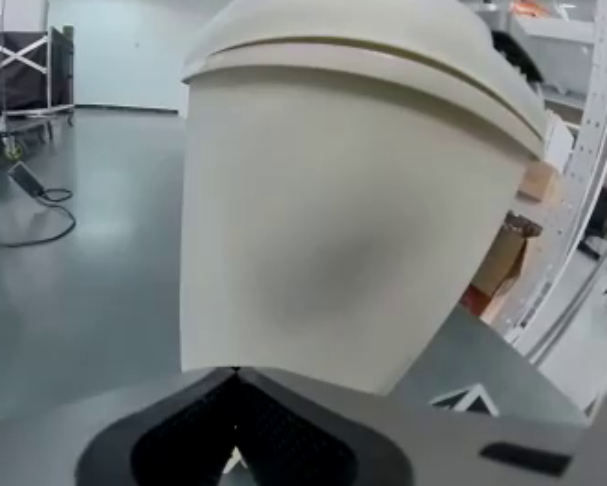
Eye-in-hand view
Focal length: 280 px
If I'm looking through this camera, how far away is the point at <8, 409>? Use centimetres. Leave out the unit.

18.7

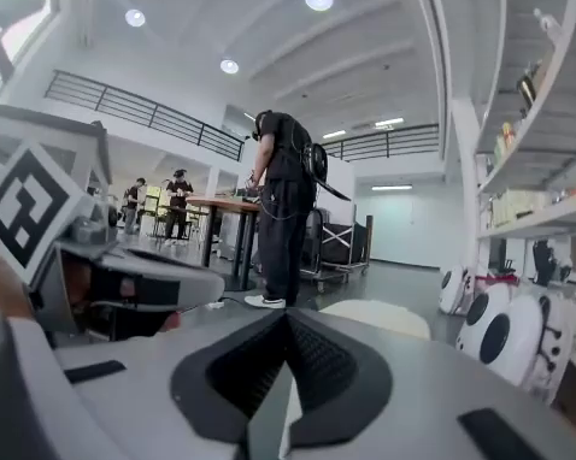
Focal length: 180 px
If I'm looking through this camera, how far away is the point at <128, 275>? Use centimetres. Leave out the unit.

10.1

